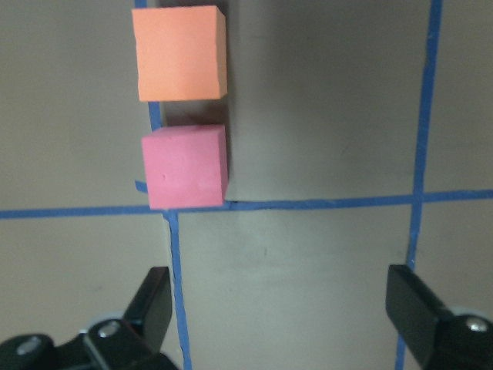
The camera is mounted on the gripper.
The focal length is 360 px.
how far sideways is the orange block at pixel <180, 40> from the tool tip My estimate is 2.5 inches to the left.
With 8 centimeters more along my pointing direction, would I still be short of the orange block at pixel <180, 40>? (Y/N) Y.
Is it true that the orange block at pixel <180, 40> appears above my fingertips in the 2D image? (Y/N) Y.
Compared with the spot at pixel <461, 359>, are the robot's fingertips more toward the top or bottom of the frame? The robot's fingertips are closer to the top edge than the spot at pixel <461, 359>.
